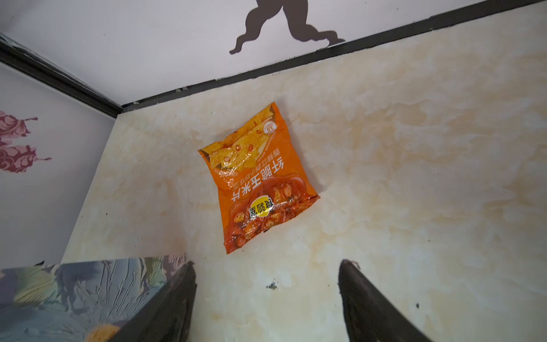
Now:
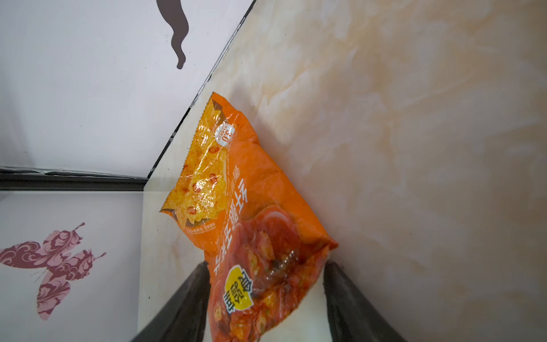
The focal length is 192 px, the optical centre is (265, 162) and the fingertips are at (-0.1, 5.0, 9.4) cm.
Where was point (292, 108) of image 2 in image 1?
[313, 135]
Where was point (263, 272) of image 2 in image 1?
[282, 201]
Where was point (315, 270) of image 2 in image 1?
[308, 205]
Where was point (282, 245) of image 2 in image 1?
[296, 192]
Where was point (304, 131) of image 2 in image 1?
[316, 148]
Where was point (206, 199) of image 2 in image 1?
[240, 157]
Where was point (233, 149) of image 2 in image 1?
[275, 139]
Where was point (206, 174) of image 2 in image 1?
[247, 143]
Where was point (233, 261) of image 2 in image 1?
[263, 193]
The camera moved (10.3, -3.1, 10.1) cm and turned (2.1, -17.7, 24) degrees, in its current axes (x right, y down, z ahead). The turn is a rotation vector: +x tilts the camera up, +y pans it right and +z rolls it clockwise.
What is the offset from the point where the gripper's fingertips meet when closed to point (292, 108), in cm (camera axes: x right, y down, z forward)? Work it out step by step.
In image 1: (313, 135)
Lens distortion: small
With the camera's turn undone = (313, 135) rotated by (-2.1, 17.7, -24) degrees = (365, 107)
Parallax in x = 365 - 292 = 73 px
Pixels from centre = 365 - 265 = 100 px
Depth = (focal length * move right - pixels from centre * move ahead) / parallax = (192 * 10.3 - 100 * 10.1) / 73 = (1977.6 - 1010) / 73 = 967.6 / 73 = 13.3 cm
Right of the camera ~ 1.9 cm
Down from the camera ~ -3.5 cm
From the fingertips = (right, down, depth) - fingertips = (1.9, -3.5, 13.3) - (-0.1, 5.0, 9.4) = (2.0, -8.5, 3.9) cm
Between the fingers? no
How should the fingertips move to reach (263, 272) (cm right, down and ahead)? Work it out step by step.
In image 1: (282, 201)
Lens distortion: small
With the camera's turn undone = (282, 201) rotated by (-2.1, 17.7, -24) degrees = (362, 188)
Parallax in x = 362 - 263 = 99 px
Pixels from centre = 362 - 265 = 97 px
Depth = (focal length * move right - pixels from centre * move ahead) / parallax = (192 * 10.3 - 97 * 10.1) / 99 = (1977.6 - 979.7) / 99 = 997.9 / 99 = 10.1 cm
Right of the camera ~ -0.1 cm
Down from the camera ~ 5.5 cm
From the fingertips = (right, down, depth) - fingertips = (-0.1, 5.5, 10.1) - (-0.1, 5.0, 9.4) = (0.0, 0.5, 0.7) cm
Between the fingers? yes
